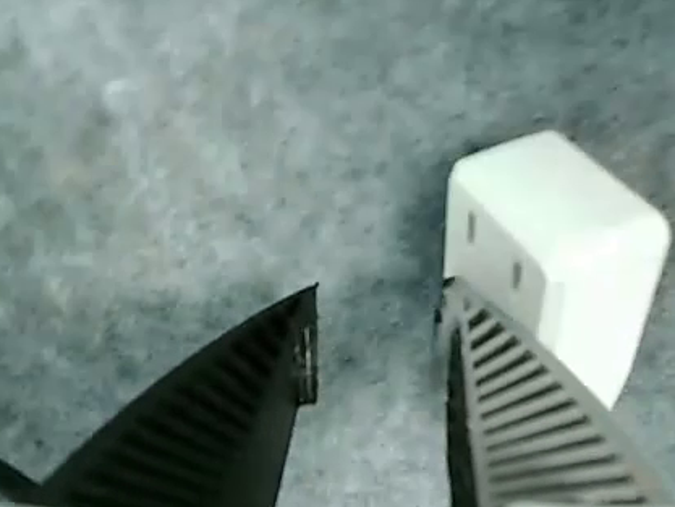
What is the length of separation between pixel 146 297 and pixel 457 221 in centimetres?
6.0

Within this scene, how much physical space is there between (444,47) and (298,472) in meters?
0.099

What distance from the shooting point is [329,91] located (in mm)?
118

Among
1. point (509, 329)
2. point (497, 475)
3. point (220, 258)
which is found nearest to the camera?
point (497, 475)

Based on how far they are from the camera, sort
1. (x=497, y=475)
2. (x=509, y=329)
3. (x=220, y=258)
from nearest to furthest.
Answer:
(x=497, y=475), (x=509, y=329), (x=220, y=258)

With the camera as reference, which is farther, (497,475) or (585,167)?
(585,167)

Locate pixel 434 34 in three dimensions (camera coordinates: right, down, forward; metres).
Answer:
(0.015, -0.035, 0.114)

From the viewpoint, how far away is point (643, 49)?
116 millimetres

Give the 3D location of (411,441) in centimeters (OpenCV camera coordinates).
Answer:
(1.6, 4.1, 16.1)

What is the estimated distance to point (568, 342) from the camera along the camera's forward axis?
11.0 cm

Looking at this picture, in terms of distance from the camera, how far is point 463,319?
11.4 cm

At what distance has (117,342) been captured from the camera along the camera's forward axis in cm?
14.4

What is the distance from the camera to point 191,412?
99 millimetres

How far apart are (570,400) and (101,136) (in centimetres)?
8.3

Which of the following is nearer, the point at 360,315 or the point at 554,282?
the point at 554,282

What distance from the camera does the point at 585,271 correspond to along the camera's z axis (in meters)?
0.101

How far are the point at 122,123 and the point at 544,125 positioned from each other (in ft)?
0.232

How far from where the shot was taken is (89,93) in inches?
4.60

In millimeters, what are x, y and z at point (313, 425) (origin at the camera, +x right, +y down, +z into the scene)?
(-5, 36, 158)

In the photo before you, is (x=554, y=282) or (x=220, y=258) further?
(x=220, y=258)

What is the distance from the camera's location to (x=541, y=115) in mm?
122

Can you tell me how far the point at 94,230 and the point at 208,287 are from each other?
0.074ft

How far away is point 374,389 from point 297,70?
70 millimetres
